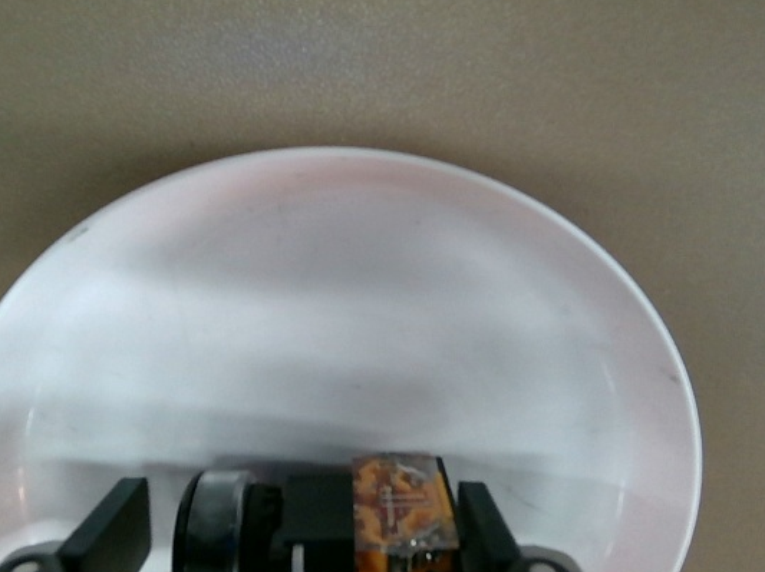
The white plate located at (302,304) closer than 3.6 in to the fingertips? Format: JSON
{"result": true}
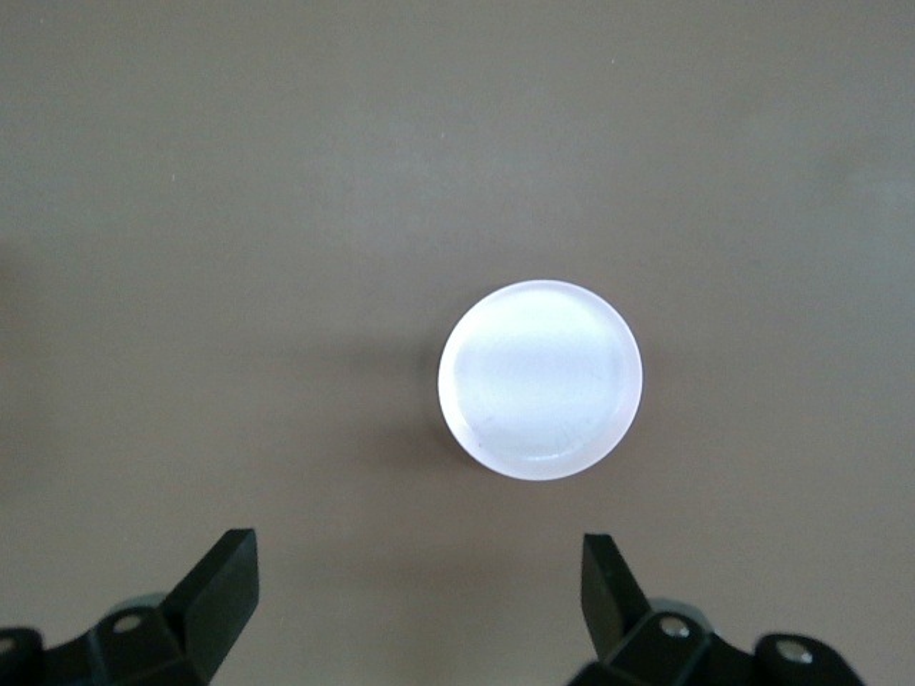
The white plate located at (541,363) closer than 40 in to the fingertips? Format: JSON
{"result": true}
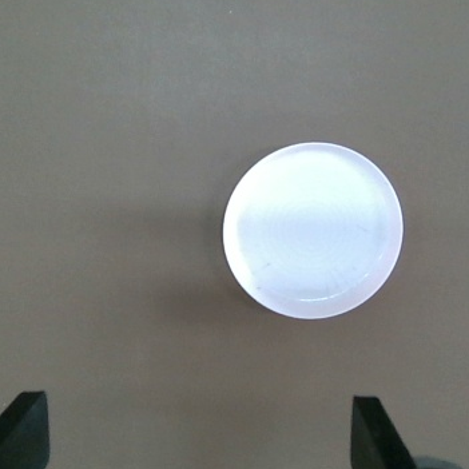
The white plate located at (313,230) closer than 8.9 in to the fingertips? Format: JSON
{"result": false}
